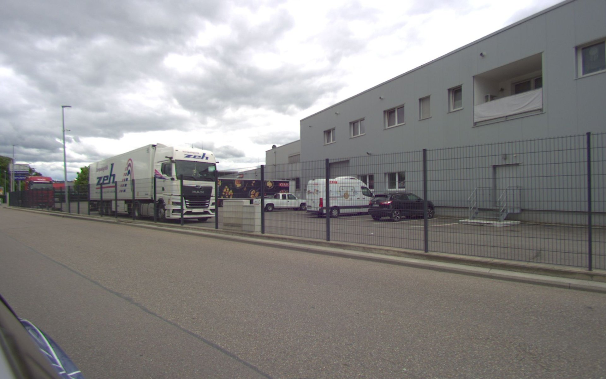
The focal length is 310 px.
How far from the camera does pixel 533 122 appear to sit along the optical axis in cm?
1490

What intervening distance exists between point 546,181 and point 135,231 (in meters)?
18.7

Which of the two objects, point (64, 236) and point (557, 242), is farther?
point (64, 236)

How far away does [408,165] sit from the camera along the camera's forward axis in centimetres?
2172

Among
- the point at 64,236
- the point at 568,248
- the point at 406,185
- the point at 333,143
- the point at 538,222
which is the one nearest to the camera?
the point at 568,248

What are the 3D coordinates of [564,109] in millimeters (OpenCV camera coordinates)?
(11712, -3383, 13860)

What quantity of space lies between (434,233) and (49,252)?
12.2m

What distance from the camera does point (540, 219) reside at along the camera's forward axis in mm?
14796

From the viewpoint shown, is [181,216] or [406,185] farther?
[406,185]

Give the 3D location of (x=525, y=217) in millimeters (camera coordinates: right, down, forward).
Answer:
(11113, 1390, 15377)

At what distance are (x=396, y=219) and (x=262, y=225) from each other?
10.2 metres

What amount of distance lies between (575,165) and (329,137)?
2017 centimetres

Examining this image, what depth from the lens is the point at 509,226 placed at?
13845 mm

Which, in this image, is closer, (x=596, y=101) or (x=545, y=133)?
(x=596, y=101)

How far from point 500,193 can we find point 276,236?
1287 cm

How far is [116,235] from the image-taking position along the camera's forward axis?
1260 centimetres

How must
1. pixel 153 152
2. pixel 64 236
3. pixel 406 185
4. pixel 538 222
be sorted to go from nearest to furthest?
pixel 64 236 < pixel 538 222 < pixel 153 152 < pixel 406 185

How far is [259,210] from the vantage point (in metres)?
10.1

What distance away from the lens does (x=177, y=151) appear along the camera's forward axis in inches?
596

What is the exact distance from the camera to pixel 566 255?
6597 millimetres

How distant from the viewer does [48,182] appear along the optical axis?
39.7 metres

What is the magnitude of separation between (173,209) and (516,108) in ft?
56.8

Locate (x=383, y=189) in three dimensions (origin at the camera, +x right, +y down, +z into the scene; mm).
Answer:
(6482, 44, 23945)
